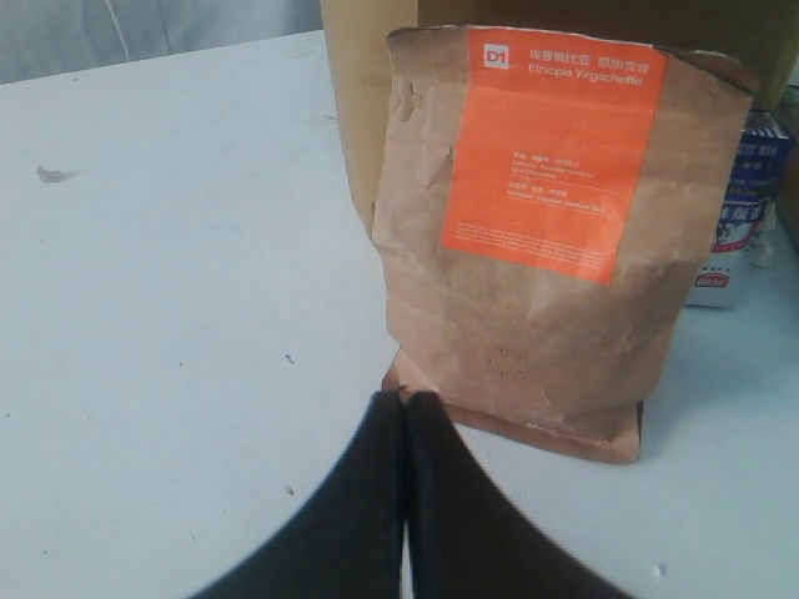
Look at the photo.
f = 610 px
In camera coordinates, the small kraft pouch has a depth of 22.3 cm.
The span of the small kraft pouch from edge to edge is 11.8 cm.
